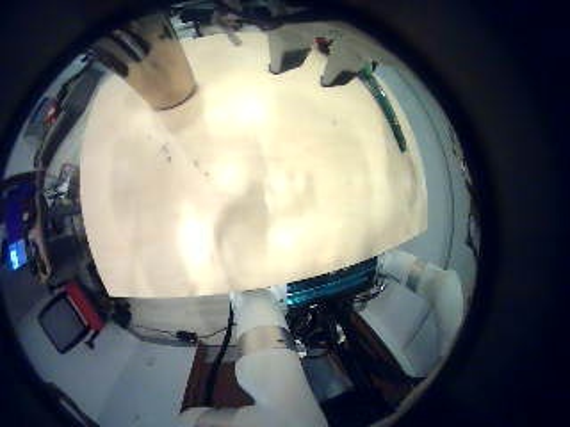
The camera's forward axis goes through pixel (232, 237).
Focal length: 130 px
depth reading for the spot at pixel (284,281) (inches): 9.9
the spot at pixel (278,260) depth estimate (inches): 9.5
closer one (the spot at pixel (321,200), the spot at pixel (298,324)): spot at pixel (321,200)
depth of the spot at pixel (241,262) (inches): 9.6
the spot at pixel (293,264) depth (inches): 9.5
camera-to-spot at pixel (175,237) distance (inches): 9.2
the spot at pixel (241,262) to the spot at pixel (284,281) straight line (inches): 3.9
